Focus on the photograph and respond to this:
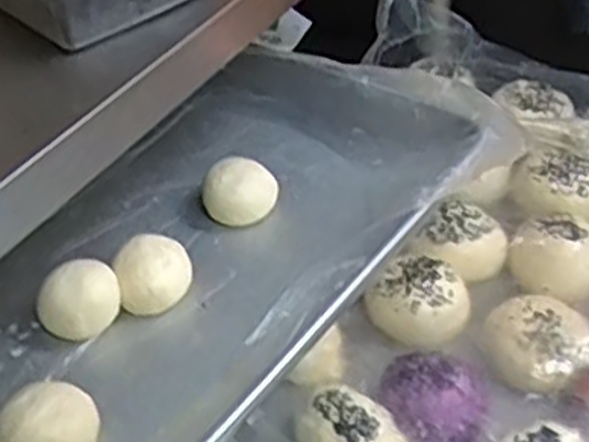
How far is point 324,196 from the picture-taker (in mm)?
681

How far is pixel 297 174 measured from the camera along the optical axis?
0.701m

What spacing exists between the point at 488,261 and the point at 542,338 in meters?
0.099

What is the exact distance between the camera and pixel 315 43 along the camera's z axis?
3.863 ft

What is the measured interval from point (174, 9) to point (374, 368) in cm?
30.7

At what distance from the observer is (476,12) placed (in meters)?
1.048

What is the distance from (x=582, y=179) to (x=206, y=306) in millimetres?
423

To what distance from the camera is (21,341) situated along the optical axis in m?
0.566

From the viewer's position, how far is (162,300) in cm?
56.9

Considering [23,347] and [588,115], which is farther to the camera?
[588,115]

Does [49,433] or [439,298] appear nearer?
[49,433]

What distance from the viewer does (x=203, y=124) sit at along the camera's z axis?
2.483ft

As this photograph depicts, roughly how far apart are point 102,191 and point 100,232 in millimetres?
53

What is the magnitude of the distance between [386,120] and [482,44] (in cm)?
38.7

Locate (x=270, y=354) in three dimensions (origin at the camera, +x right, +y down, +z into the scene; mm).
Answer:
(-15, 82, 531)

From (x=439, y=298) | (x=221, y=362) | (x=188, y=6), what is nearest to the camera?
(x=221, y=362)

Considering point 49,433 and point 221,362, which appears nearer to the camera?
point 49,433

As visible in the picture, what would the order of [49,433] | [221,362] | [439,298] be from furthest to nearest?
[439,298]
[221,362]
[49,433]

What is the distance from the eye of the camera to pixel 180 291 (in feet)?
1.902

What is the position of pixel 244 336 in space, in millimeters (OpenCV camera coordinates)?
(-32, 74, 553)

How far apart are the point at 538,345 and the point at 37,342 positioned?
0.371 metres

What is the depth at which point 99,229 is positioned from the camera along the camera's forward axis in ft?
2.152

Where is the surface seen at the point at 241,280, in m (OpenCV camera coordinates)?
(-0.037, 0.042, 0.597)
